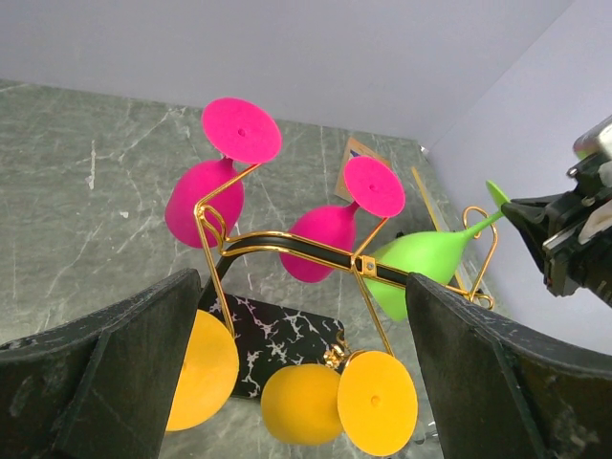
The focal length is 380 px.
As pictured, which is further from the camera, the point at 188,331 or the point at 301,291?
the point at 301,291

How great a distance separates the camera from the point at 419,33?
75.7cm

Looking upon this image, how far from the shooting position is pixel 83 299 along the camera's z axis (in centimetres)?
49.2

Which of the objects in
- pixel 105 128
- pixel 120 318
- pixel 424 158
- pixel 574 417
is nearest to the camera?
pixel 574 417

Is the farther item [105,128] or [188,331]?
[105,128]

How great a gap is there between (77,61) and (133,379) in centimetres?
71.6

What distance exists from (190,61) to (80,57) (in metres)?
0.180

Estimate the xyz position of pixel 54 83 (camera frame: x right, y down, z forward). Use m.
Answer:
(-0.441, -0.262, 0.652)

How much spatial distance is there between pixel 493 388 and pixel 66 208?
613 millimetres

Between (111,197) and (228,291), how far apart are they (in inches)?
9.32

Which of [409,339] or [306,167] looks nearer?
[409,339]

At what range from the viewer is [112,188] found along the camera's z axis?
59.6cm

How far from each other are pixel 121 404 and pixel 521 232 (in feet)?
1.170

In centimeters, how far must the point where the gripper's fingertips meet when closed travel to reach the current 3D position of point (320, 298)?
51.2

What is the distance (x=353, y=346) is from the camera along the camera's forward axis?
0.627m

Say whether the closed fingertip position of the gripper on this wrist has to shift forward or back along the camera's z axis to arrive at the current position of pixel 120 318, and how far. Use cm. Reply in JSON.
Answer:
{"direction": "back", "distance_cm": 5.5}

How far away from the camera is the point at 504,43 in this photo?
32.49 inches

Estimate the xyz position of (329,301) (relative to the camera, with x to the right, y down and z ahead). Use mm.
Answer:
(43, 122, 657)

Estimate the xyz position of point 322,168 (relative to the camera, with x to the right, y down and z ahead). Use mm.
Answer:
(40, -142, 842)

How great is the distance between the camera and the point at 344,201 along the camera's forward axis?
0.812 m

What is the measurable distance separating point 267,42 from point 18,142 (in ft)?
1.461

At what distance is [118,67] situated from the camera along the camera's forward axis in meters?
0.657

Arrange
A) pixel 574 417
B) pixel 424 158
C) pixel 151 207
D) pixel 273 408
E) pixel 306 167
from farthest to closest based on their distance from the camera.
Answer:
pixel 424 158 → pixel 306 167 → pixel 151 207 → pixel 273 408 → pixel 574 417

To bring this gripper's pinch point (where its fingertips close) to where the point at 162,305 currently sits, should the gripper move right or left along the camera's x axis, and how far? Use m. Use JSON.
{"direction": "left", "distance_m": 0.044}

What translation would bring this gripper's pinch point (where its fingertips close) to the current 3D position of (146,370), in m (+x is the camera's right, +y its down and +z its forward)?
(-0.044, 0.019, -0.048)

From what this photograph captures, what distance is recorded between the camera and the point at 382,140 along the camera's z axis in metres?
1.011

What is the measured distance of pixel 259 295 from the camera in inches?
23.87
